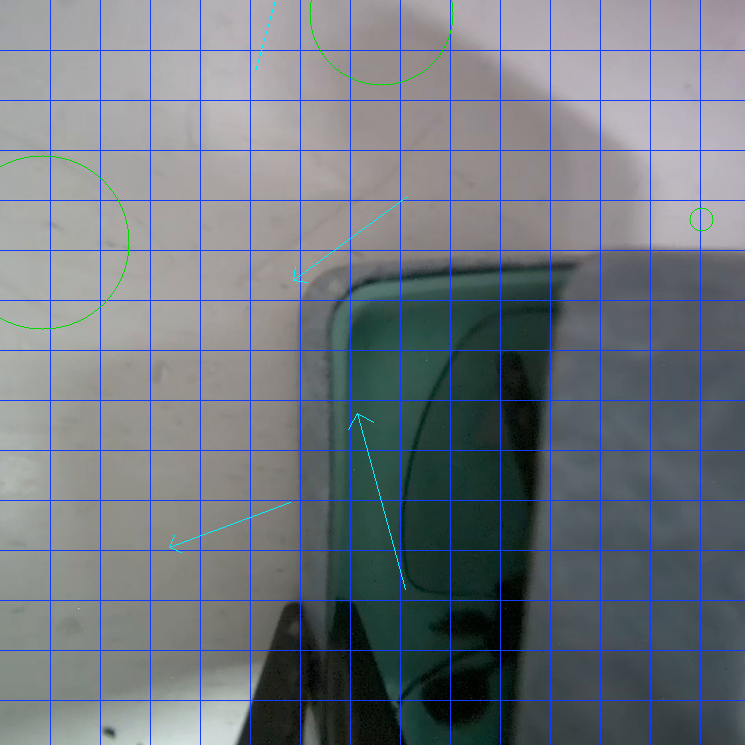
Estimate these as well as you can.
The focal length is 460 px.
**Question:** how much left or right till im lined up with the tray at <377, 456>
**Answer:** 1.0 cm right, roughly.

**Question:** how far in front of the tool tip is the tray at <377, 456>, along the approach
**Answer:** Around 0.9 cm forward.

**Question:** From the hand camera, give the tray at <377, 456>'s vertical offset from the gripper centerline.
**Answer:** 3.3 cm up.

